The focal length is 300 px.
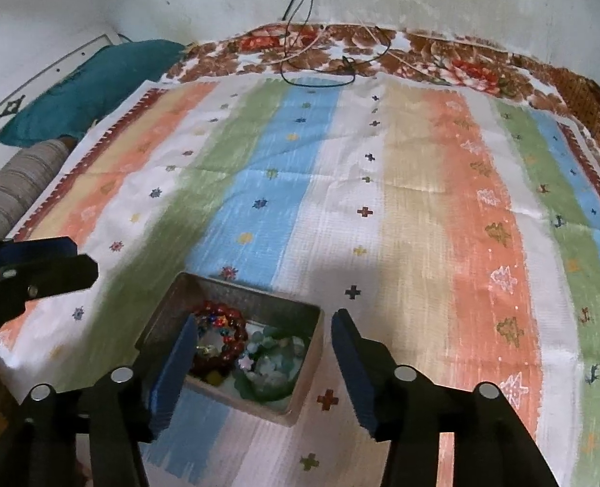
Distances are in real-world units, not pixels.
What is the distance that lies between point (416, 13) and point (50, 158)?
3.727ft

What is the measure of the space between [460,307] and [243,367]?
23.0 centimetres

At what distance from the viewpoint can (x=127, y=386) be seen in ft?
0.212

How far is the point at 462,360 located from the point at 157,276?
353 millimetres

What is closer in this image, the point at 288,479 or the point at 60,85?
the point at 288,479

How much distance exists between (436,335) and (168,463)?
0.909ft

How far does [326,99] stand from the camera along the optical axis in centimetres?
57.6

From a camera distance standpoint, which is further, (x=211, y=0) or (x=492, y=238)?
(x=211, y=0)

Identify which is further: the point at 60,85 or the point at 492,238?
the point at 60,85

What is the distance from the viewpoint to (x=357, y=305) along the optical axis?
29.2 centimetres

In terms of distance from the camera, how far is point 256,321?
0.914 ft

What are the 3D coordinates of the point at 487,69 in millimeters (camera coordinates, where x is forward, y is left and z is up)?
(611, -554, 492)

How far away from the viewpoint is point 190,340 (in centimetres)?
10.1

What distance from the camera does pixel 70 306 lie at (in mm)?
305

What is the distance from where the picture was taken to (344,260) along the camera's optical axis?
327 mm

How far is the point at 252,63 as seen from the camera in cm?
75.5

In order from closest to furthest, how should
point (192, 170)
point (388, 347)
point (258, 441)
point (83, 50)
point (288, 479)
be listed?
point (288, 479), point (258, 441), point (388, 347), point (192, 170), point (83, 50)

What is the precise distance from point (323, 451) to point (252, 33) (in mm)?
1128

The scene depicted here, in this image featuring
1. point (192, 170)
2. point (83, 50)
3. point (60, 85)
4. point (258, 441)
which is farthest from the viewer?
point (83, 50)

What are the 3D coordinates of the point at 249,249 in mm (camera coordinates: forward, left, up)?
(352, 60, -8)

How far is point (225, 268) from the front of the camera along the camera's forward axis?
33.7cm

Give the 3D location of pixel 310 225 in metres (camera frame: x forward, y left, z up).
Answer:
(0.365, -0.013, 0.023)

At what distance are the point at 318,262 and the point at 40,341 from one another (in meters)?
0.388
